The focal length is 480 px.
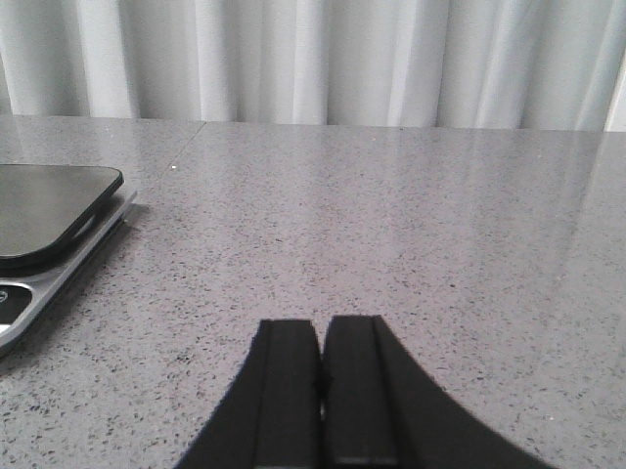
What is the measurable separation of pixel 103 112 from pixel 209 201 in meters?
0.367

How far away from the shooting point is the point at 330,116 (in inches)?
28.04

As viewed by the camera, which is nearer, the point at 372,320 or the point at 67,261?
the point at 372,320

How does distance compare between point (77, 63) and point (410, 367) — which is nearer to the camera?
point (410, 367)

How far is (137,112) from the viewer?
2.281ft

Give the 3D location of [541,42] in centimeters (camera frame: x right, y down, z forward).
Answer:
(31.5, -24.6, 66.2)

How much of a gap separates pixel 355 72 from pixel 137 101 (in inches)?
12.36

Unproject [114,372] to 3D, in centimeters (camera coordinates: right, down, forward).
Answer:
(-9.4, 7.2, 23.3)

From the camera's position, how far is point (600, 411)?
0.721 feet

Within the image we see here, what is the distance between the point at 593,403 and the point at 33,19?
747 millimetres

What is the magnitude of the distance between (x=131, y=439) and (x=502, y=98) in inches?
25.85

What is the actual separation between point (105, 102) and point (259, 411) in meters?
0.704

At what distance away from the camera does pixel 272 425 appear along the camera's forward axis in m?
0.073

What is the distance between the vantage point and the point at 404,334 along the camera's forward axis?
0.869 feet

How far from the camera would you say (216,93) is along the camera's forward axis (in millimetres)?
683

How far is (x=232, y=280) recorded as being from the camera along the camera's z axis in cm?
30.9

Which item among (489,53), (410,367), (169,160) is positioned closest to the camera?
(410,367)

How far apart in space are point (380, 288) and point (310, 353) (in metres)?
0.219

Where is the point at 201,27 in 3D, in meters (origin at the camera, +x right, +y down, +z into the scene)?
(-0.143, -0.259, 0.643)

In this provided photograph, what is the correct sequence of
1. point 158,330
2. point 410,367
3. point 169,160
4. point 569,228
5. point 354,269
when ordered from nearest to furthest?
point 410,367
point 158,330
point 354,269
point 569,228
point 169,160

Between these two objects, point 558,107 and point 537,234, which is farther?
point 558,107

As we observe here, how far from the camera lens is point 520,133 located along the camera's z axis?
675mm

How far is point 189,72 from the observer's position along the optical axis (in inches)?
27.05
